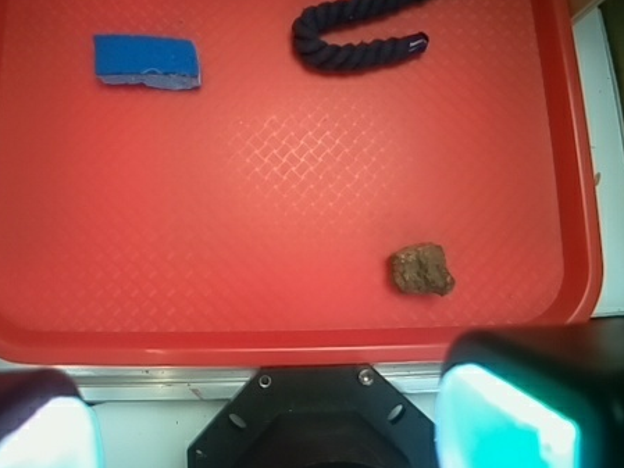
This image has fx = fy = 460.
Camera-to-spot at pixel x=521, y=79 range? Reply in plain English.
The z-distance from the camera to the spot at pixel x=521, y=79 is 0.317 m.

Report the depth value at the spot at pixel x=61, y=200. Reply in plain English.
From the lens, the spot at pixel x=61, y=200 is about 0.277 m away.

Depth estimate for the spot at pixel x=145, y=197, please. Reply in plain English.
The estimated depth of the spot at pixel x=145, y=197 from the camera is 0.283 m.

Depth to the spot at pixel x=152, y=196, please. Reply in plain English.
The photo places the spot at pixel x=152, y=196 at a depth of 0.283 m.

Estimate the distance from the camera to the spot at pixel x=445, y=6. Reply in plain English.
Along the camera's viewing axis, the spot at pixel x=445, y=6 is 0.315 m out.

